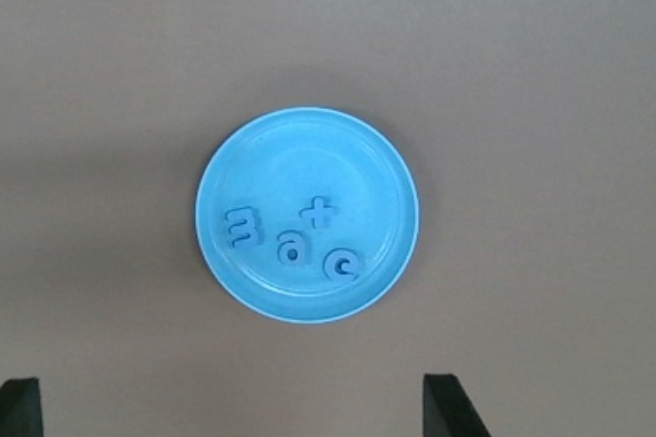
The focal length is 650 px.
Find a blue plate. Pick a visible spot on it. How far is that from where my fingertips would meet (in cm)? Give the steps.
Where the fingertips would meet: at (232, 387), depth ≈ 16.4 cm
Blue plate: at (307, 195), depth ≈ 59.0 cm
Forward = object depth - fingertip depth = 59.0 - 16.4 = 42.6 cm
Right of the fingertips ≈ 4.0 cm
Down from the fingertips ≈ -2.0 cm
Distance = √(forward² + right² + down²) = √(42.6² + 4.0² + (-2.0)²) = 42.8 cm
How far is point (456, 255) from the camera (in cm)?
59.8
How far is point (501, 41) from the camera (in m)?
0.56
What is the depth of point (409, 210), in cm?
57.2
